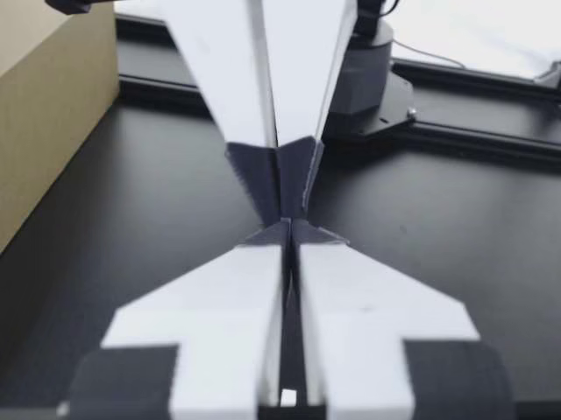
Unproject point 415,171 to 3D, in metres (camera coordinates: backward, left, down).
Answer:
(-0.560, -0.118, -0.035)

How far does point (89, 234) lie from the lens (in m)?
0.434

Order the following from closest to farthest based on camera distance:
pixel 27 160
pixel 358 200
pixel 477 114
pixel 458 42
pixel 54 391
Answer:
pixel 54 391 < pixel 27 160 < pixel 358 200 < pixel 477 114 < pixel 458 42

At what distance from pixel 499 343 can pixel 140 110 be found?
0.410 m

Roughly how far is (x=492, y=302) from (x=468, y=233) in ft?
0.264

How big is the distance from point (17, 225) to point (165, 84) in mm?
241

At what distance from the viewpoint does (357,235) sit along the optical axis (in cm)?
47.3

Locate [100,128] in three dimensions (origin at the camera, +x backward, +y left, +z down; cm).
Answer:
(-55.0, 19.4, -7.8)

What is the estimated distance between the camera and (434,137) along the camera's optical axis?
608mm

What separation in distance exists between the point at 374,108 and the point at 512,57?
310 millimetres

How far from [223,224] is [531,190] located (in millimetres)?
312

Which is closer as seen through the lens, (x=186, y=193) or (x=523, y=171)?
(x=186, y=193)

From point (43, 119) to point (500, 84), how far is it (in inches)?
21.60

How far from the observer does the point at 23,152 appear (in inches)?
16.23

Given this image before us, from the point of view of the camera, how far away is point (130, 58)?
0.664 m

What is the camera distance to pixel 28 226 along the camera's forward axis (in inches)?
17.00

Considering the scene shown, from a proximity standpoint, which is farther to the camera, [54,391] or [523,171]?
[523,171]

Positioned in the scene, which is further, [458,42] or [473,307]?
[458,42]

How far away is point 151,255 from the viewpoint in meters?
0.425

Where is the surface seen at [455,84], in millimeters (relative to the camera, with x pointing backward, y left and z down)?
(-723, -204, -159)

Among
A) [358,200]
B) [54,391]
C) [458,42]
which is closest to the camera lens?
[54,391]

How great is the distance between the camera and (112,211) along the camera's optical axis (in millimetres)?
458

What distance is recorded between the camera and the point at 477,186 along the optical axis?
553mm
